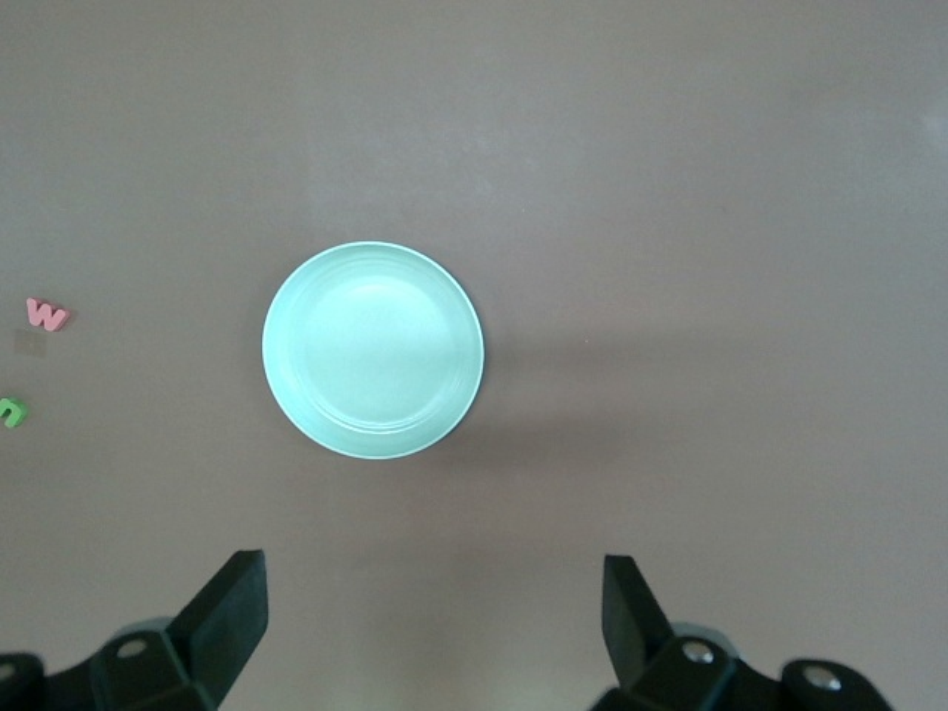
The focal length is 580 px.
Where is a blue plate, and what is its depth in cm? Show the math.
Location: (374, 339)
Opposite edges: (262, 350), (483, 350)
Apparent span = 483 − 262 = 221 px
Real span ≈ 19.9 cm
Distance from the camera = focal length × real span ÷ apparent span = 580 × 19.9 ÷ 221 = 52.2 cm
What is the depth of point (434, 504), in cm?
56.5
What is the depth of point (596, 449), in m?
0.552
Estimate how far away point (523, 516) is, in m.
0.566
